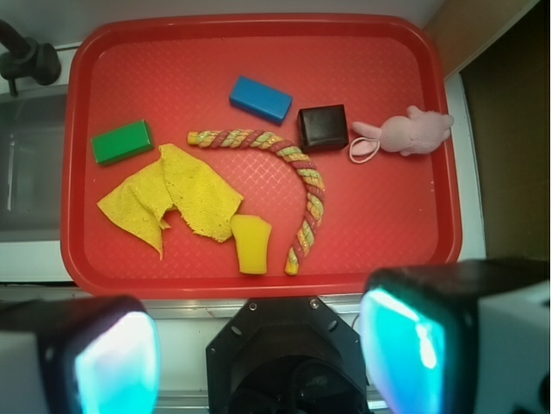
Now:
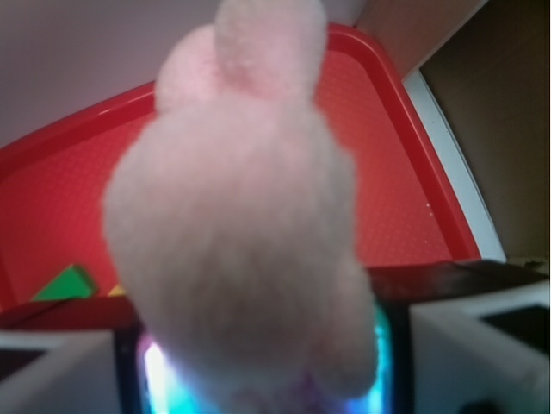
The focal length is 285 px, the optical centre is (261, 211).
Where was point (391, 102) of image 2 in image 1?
[429, 93]
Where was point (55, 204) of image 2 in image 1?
[146, 76]
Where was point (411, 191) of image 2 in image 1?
[422, 168]
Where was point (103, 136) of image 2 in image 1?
[200, 41]
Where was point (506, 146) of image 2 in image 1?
[511, 153]
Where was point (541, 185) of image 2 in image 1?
[530, 189]
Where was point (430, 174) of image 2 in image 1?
[442, 158]
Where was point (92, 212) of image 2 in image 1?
[171, 91]
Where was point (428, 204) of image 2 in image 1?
[432, 182]
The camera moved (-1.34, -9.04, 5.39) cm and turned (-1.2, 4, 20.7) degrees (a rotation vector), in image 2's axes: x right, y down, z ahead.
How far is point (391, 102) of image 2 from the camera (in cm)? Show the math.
Same point in image 1: (429, 93)
Lens distortion: too large to triangulate
Depth ≈ 25.8 cm
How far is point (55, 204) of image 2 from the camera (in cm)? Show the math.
Same point in image 1: (146, 76)
Lens distortion: too large to triangulate
Depth ≈ 23.6 cm
